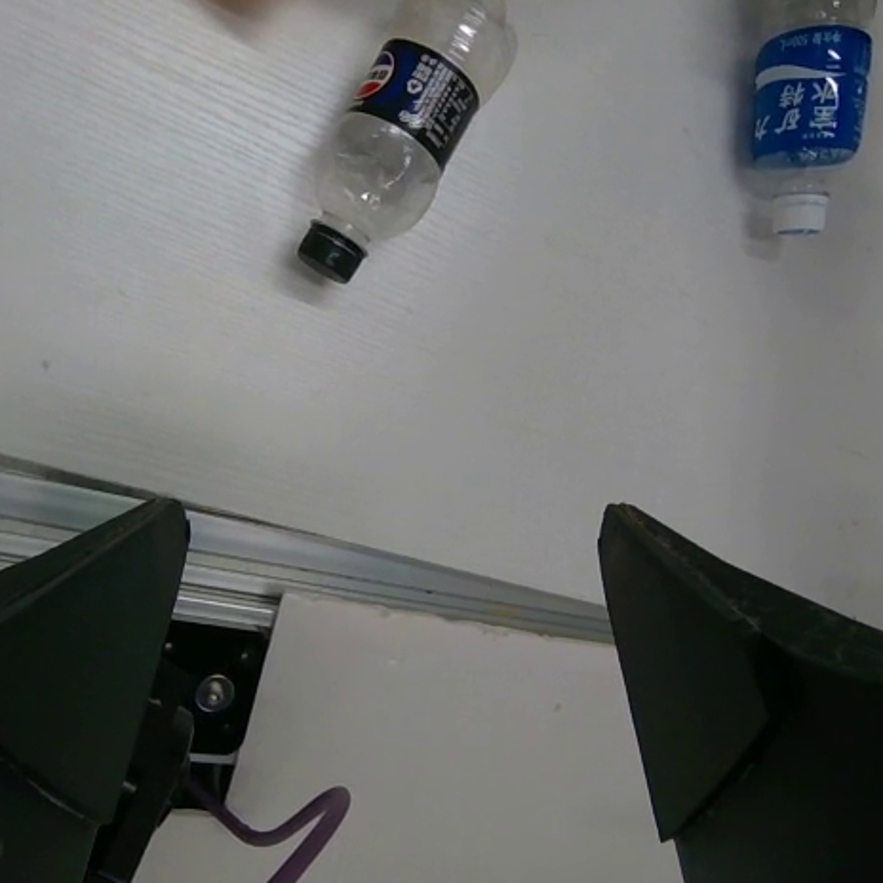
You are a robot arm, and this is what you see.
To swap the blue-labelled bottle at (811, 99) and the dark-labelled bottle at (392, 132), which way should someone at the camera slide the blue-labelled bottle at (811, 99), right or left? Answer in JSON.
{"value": "left"}
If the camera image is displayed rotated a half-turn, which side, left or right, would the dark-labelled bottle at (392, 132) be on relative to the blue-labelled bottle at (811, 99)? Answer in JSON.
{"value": "right"}
